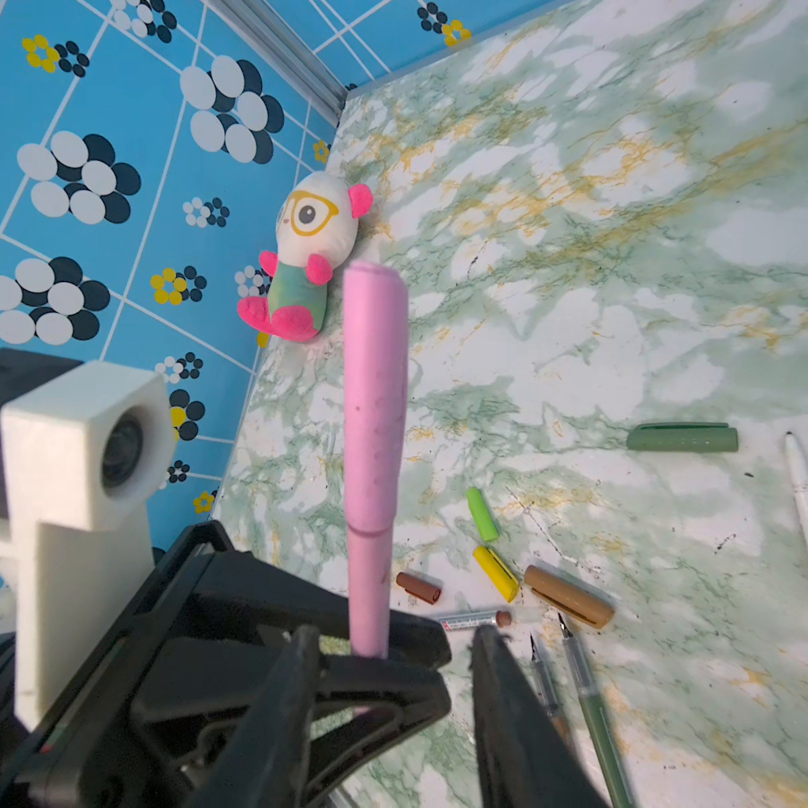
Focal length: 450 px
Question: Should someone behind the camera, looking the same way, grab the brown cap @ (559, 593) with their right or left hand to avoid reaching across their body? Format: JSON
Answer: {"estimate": "right"}

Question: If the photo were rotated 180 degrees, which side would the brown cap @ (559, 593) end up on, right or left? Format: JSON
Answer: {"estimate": "left"}

